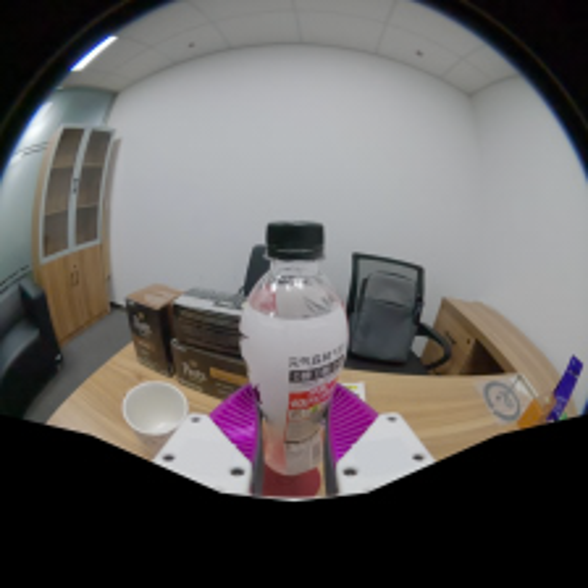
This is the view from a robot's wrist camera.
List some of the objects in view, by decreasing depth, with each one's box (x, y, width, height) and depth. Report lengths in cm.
black office chair: [239, 244, 31, 53]; 130.1 cm
black office chair: [346, 252, 106, 123]; 101.5 cm
gray backpack: [349, 270, 68, 92]; 99.3 cm
brown cardboard box: [171, 339, 76, 60]; 32.7 cm
brown cardboard box: [126, 284, 55, 91]; 32.2 cm
white cup: [123, 381, 66, 71]; 24.4 cm

